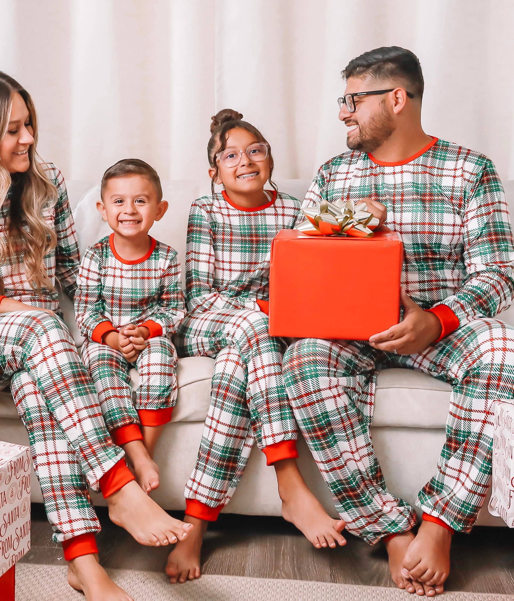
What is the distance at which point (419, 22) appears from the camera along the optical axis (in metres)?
2.09

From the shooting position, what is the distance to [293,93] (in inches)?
86.7

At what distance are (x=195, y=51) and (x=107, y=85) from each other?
0.31 m

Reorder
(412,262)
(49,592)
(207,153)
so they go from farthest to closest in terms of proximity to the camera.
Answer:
(207,153) > (412,262) > (49,592)

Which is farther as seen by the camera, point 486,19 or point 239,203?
point 486,19

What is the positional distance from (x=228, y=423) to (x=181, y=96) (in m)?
1.26

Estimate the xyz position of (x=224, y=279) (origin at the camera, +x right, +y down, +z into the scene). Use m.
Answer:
(-0.08, -0.05, 1.71)

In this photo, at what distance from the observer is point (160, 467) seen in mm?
1429

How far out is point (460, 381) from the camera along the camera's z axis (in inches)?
52.1

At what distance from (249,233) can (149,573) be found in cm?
80

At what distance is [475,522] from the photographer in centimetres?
137

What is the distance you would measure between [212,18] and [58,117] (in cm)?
61

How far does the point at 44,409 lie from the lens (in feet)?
4.27

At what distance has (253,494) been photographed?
1.43 metres

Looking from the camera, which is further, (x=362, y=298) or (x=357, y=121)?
(x=357, y=121)

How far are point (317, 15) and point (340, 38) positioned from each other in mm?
123

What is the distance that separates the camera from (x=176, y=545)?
1.38 metres

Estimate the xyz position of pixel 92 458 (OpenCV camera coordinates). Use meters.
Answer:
(-0.30, 0.29, 1.28)

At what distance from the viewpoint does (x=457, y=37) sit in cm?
209

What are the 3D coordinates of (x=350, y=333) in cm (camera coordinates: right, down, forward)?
(18, 6, 132)

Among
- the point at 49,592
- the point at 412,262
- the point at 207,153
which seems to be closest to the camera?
the point at 49,592

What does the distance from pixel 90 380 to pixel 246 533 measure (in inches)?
18.7
